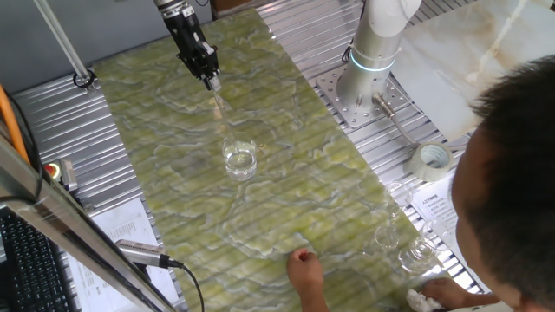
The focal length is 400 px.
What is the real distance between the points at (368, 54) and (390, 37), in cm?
7.7
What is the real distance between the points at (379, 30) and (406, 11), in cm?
7.9
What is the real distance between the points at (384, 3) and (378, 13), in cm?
3.2
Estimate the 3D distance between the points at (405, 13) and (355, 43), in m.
0.173
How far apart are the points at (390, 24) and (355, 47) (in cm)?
14.3
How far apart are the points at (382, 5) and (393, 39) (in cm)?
12.4
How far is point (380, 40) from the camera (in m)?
1.020
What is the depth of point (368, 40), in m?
1.034
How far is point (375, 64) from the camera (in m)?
1.094
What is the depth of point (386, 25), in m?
0.975
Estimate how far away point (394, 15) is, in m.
0.945
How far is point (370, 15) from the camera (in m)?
0.965
